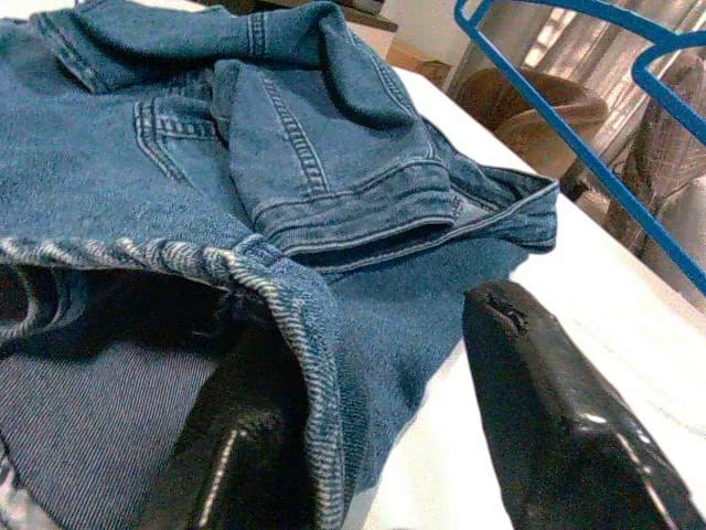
Operator: How far is the spot at (x=137, y=383) from me, looking through this camera (centimetres)? Digits only.
Robot: 12
Operator: How far is the spot at (x=179, y=357) from me, looking through this camera (centimetres)? Digits only.
Robot: 12
Operator: How far is the spot at (x=236, y=390) from me, looking through this camera (centimetres)? Digits only.
Robot: 6
Operator: How far is the spot at (x=261, y=385) from me, looking through this camera (centimetres)? Digits only.
Robot: 6
